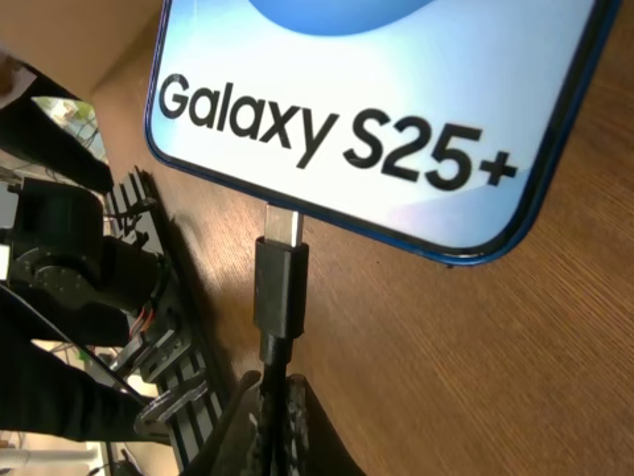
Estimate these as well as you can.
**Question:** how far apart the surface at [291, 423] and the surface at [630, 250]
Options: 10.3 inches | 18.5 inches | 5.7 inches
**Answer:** 10.3 inches

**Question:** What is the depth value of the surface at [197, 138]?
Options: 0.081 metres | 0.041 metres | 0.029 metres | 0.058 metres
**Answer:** 0.081 metres

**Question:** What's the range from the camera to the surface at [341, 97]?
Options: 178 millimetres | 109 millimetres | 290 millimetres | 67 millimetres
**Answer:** 67 millimetres

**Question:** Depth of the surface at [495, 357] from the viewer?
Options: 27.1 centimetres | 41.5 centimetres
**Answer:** 27.1 centimetres

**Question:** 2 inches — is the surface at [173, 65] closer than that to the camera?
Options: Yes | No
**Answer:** No

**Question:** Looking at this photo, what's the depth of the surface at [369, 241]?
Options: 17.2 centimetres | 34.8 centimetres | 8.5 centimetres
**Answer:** 34.8 centimetres

